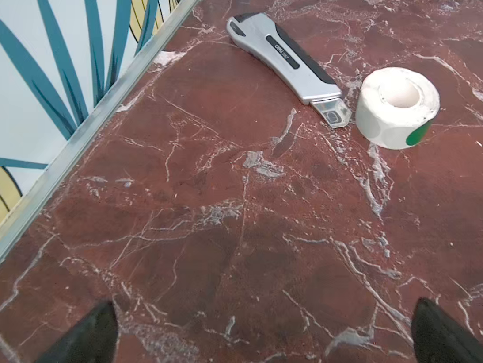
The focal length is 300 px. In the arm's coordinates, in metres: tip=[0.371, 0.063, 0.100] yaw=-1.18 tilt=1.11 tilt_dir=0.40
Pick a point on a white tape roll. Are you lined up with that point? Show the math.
White tape roll: pixel (397, 106)
Going straight down, the gripper lands at: (265, 344)
Error right in the image ≈ 0.102 m
Error up in the image ≈ 0.137 m
Image right, in the arm's axes = (cos(yaw), sin(yaw)) = (cos(-1.18), sin(-1.18)) = (0.381, -0.925)
Image up, in the arm's axes = (-sin(yaw), cos(yaw)) = (0.925, 0.381)
Move = error right × image right + error up × image up = 0.102 × (0.381, -0.925) + 0.137 × (0.925, 0.381) = (0.166, -0.042) m
Goal = tip + move = (0.371, 0.063) + (0.166, -0.042) = (0.537, 0.021) m
Length of the move = √(0.166² + (-0.042)²) = 0.171 m
Lined up (within 0.02 m)? 0.171 ≥ 0.02, so no
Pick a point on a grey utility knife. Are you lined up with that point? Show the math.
Grey utility knife: pixel (287, 62)
Going straight down, the gripper lands at: (265, 344)
Error right in the image ≈ 0.023 m
Error up in the image ≈ 0.192 m
Image right, in the arm's axes = (cos(yaw), sin(yaw)) = (cos(-1.18), sin(-1.18)) = (0.381, -0.925)
Image up, in the arm's axes = (-sin(yaw), cos(yaw)) = (0.925, 0.381)
Move = error right × image right + error up × image up = 0.023 × (0.381, -0.925) + 0.192 × (0.925, 0.381) = (0.186, 0.052) m
Goal = tip + move = (0.371, 0.063) + (0.186, 0.052) = (0.557, 0.115) m
Length of the move = √(0.186² + 0.052²) = 0.193 m
Lined up (within 0.02 m)? 0.193 ≥ 0.02, so no
